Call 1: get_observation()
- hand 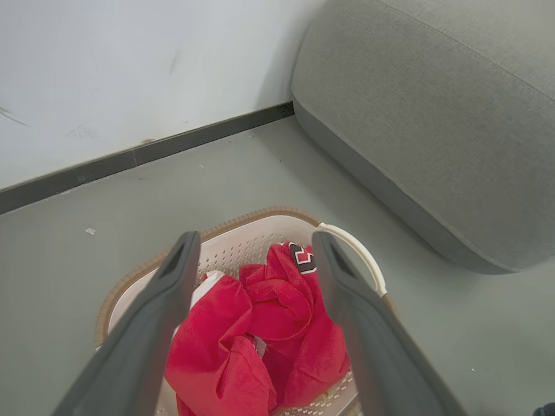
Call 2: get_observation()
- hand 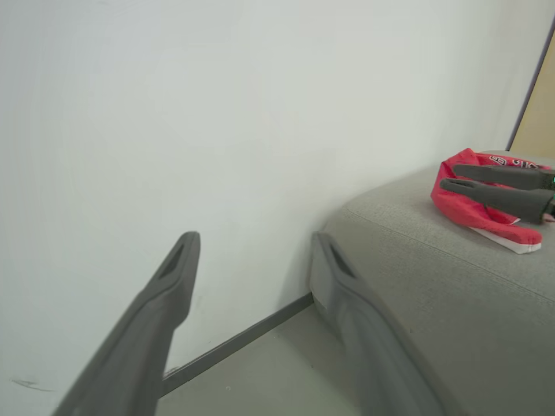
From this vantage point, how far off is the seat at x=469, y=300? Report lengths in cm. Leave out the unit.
40.2

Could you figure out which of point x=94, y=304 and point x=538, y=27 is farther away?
point x=538, y=27

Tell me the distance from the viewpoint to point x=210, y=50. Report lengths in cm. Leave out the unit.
33.7

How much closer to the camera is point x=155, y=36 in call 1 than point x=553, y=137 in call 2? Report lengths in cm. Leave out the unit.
92.8

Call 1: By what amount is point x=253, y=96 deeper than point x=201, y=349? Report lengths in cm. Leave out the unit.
33.0

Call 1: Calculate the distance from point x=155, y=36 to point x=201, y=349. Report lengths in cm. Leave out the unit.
44.4

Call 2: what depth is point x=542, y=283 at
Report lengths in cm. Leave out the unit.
36.2

